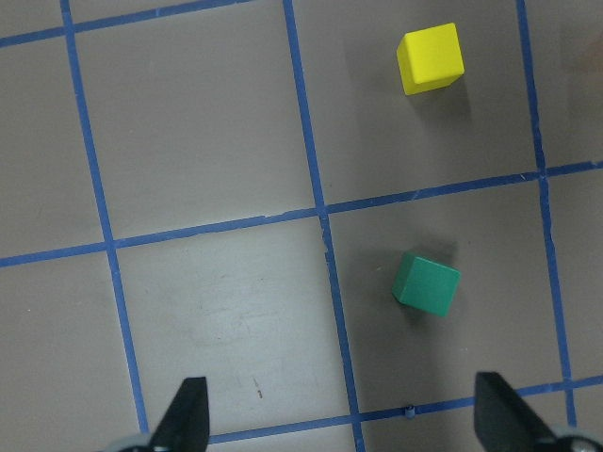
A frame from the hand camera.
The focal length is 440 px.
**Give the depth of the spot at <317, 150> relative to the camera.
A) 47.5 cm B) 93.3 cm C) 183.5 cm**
A) 47.5 cm

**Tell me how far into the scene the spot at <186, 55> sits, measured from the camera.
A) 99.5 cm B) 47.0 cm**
B) 47.0 cm

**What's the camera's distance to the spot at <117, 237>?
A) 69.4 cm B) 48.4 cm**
B) 48.4 cm

